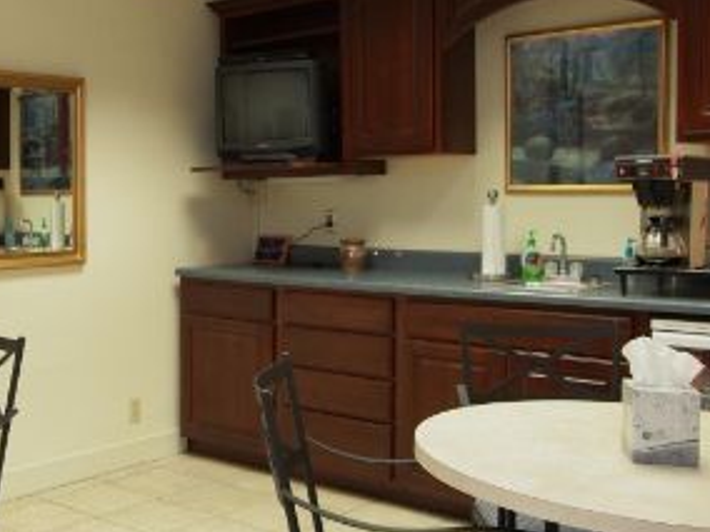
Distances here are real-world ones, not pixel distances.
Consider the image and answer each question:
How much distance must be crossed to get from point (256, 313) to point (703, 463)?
2.74 metres

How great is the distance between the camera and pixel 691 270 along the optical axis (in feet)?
12.3

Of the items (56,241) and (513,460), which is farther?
(56,241)

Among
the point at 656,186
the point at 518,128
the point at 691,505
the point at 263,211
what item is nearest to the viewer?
the point at 691,505

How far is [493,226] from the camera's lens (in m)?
4.44

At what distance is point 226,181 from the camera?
17.2 ft

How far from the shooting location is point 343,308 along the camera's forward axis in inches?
172

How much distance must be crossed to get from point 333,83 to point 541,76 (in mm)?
956

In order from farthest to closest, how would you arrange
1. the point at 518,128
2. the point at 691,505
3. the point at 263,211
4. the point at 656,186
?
the point at 263,211 → the point at 518,128 → the point at 656,186 → the point at 691,505

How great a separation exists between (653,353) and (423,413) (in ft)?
6.71

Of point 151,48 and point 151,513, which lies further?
point 151,48

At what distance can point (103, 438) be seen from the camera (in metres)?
4.55

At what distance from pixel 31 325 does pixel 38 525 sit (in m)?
0.88

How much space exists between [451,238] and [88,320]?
5.66ft

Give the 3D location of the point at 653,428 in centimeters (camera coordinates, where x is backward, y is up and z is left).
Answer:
(-214, -32, -57)

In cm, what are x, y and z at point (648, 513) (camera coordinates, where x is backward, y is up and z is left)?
(-183, -42, -48)

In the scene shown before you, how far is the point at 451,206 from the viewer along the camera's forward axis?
4.81 m

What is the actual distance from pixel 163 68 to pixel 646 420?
3.34m

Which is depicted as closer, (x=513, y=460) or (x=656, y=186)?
(x=513, y=460)

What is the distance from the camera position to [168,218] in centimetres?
488

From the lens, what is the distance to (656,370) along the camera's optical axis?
2158 millimetres

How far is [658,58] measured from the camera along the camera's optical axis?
4.26 m

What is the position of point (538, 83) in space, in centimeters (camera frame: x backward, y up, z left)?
(-455, 79, -76)
